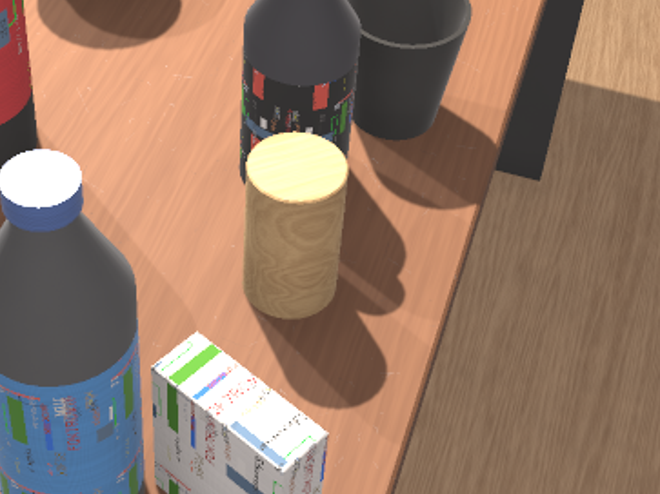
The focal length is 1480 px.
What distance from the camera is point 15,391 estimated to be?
59.2 cm

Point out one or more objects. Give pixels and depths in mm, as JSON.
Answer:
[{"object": "bottle", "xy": [299, 51], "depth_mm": 752}, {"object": "cup", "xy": [400, 71], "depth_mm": 824}, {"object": "cylinder", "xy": [293, 224], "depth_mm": 723}]

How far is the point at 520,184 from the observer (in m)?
2.073

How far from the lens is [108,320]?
1.897 ft

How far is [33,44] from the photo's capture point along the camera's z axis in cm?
91.0

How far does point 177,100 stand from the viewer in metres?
0.885

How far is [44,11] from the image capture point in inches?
36.68
